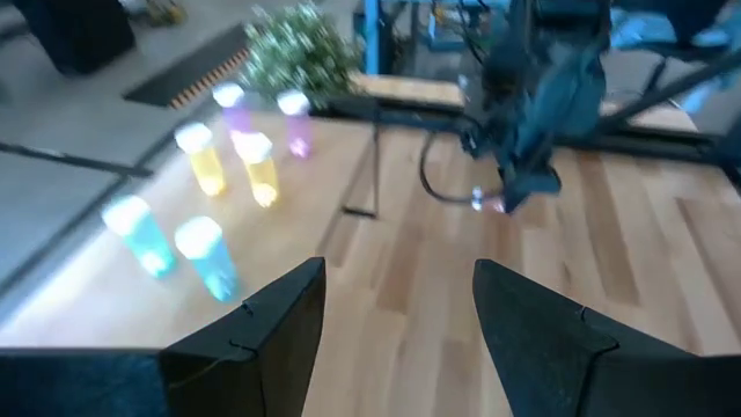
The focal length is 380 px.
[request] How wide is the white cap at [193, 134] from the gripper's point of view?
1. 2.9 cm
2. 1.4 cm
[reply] 1.
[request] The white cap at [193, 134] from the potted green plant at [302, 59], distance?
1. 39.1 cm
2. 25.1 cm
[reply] 2.
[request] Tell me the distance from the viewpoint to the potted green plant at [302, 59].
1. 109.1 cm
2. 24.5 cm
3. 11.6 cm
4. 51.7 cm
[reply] 4.
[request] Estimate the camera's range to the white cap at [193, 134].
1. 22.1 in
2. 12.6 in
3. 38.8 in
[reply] 2.
